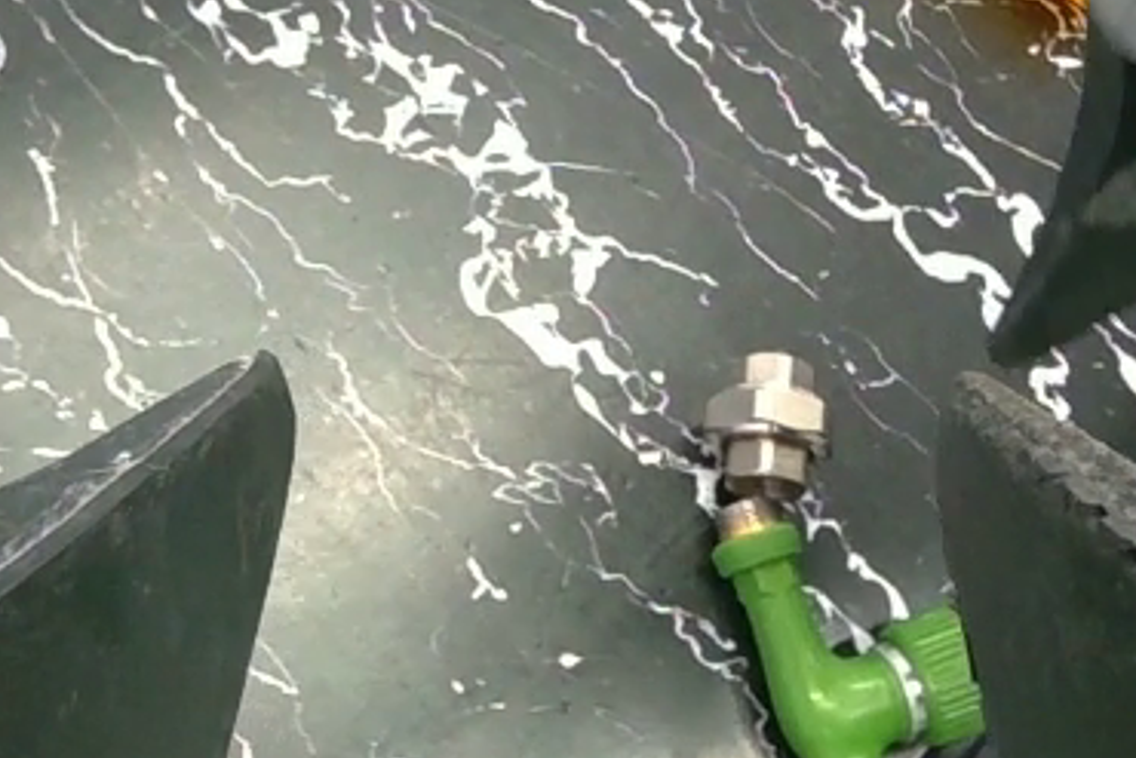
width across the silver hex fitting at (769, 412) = 3.7 cm
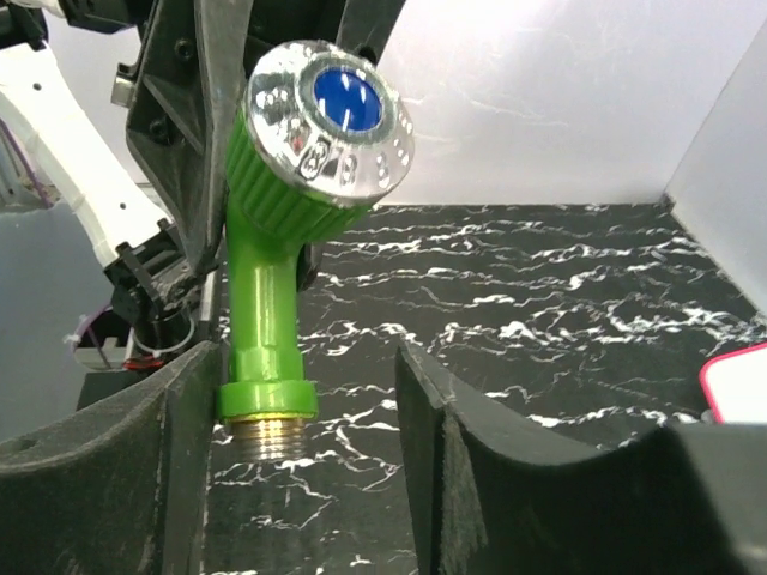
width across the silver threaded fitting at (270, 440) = 1.1 cm
